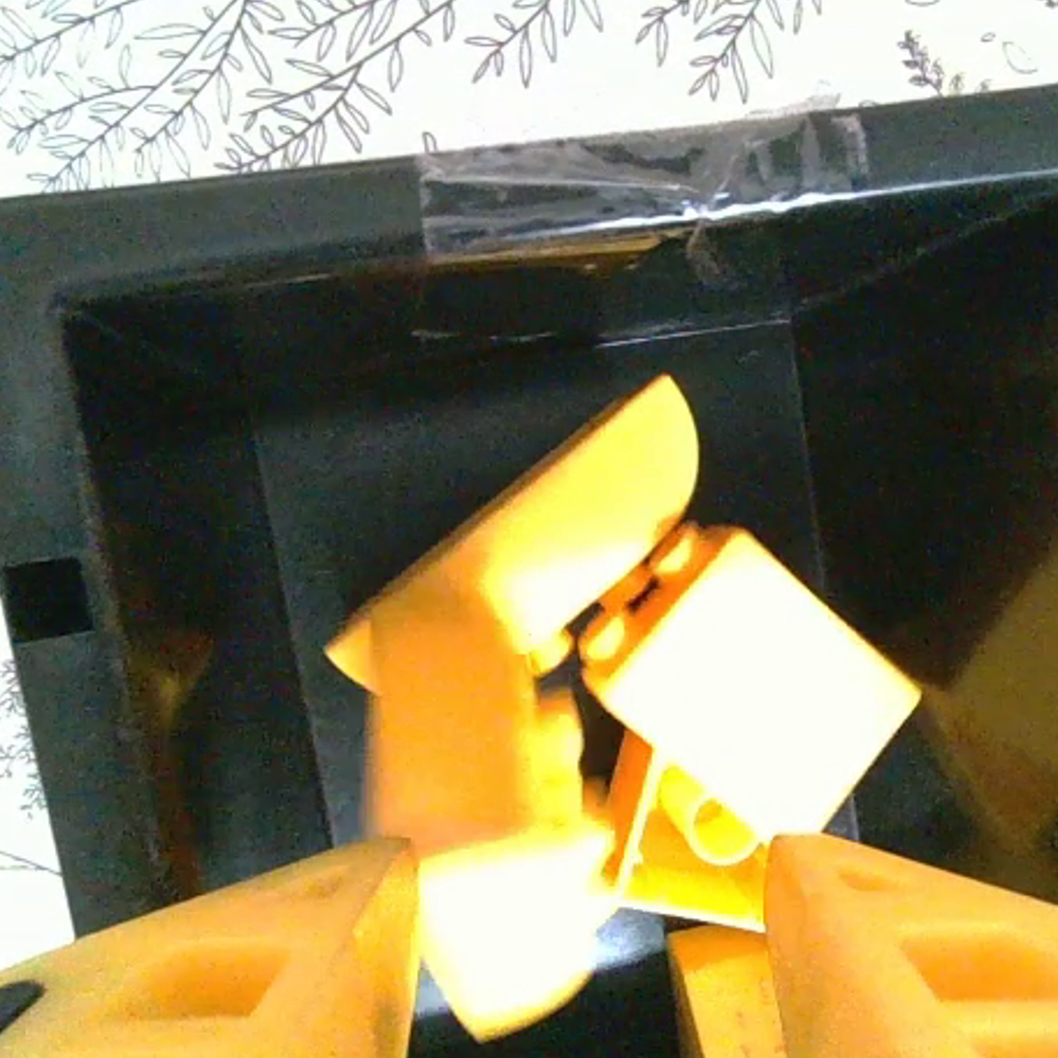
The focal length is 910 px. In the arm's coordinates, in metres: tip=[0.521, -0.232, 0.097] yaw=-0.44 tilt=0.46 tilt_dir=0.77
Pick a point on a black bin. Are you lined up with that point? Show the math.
Black bin: at (175, 242)
Going straight down, the gripper lands at: (563, 811)
Offset right in the image ≈ -0.039 m
Offset up in the image ≈ 0.064 m
Image right, in the arm's axes = (cos(yaw), sin(yaw)) = (cos(-0.44), sin(-0.44)) = (0.905, -0.426)
Image up, in the arm's axes = (-sin(yaw), cos(yaw)) = (0.426, 0.905)
Move = offset right · image right + offset up · image up = -0.039 · (0.905, -0.426) + 0.064 · (0.426, 0.905) = (-0.008, 0.075) m
Target = tip + move = (0.521, -0.232) + (-0.008, 0.075) = (0.513, -0.157) m
Distance to move = √((-0.008)² + 0.075²) = 0.075 m
Lined up (within 0.02 m)? 0.075 ≥ 0.02, so no
